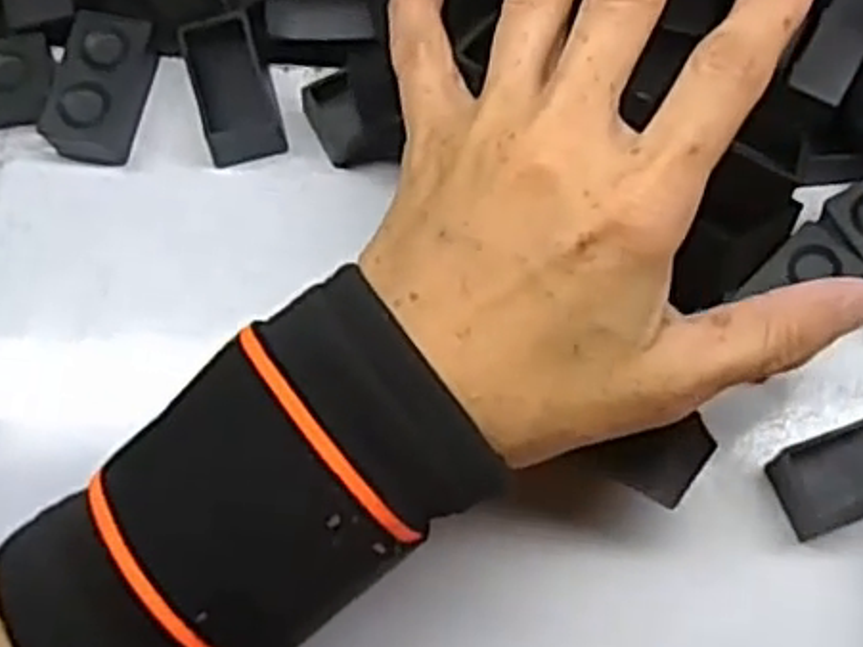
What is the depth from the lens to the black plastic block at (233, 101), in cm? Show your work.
Opposite edges: (214, 18), (252, 163)
Actual size parallel to the image plane ~ 4.5 cm
Size in pixels = sqrt((252 - 214)**2 + (163 - 18)**2) = 150 px
Focal length ~ 1110 px
Distance from the camera = focal length * actual size / size in pixels = 1110 * 4.5 / 150 = 33.3 cm
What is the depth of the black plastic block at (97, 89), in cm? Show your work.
Opposite edges: (123, 17), (77, 163)
Actual size parallel to the image plane ~ 4.6 cm
Size in pixels = sqrt((123 - 77)**2 + (163 - 17)**2) = 153 px
Distance from the camera = focal length * actual size / size in pixels = 1110 * 4.6 / 153 = 33.4 cm
